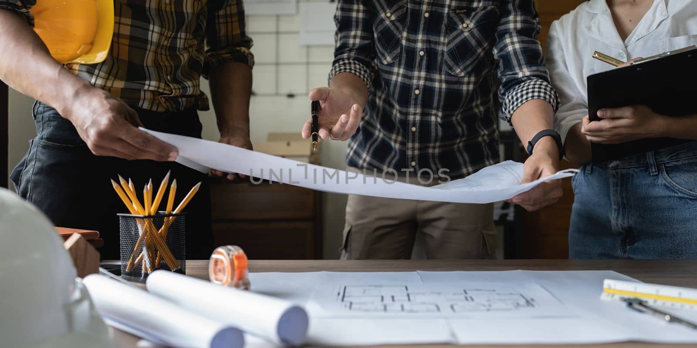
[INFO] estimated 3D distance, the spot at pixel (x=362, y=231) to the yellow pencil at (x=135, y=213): 77 cm.
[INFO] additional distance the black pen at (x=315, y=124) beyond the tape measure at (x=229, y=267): 43 cm.
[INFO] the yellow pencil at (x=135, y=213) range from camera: 104 cm.
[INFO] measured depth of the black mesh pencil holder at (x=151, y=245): 102 cm.
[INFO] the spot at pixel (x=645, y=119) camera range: 130 cm.
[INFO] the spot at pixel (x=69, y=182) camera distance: 129 cm.
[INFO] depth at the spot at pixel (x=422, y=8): 167 cm.
